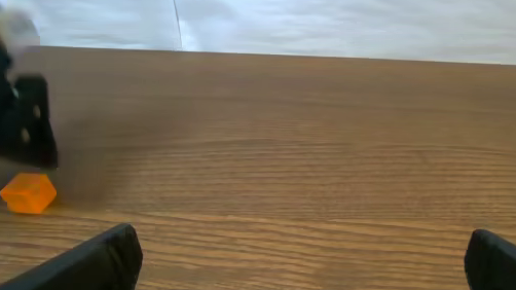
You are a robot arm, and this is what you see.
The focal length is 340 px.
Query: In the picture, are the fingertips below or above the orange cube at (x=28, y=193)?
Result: below
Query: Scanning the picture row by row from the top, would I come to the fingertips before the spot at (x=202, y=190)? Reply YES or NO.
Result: NO
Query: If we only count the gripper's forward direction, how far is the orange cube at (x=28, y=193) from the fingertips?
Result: about 165 millimeters
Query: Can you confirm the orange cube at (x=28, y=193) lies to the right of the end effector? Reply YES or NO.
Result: NO
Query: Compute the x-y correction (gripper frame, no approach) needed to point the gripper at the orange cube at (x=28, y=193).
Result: 250 millimeters to the left and 110 millimeters down
